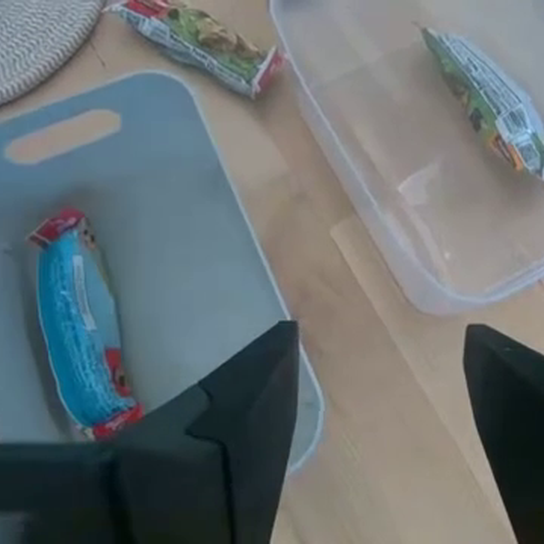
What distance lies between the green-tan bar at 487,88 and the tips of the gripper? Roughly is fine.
24 cm

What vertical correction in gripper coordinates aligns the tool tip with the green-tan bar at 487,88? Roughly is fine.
6 cm up

